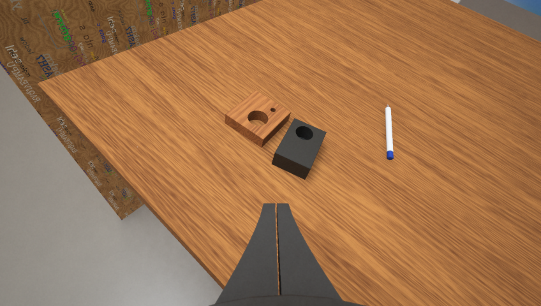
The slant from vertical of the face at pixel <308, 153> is 90°.
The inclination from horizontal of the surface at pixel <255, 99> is 0°.
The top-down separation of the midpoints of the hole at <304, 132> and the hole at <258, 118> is 6.0 cm.
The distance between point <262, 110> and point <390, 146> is 17.3 cm.
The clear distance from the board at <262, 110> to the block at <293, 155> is 1.1 cm.
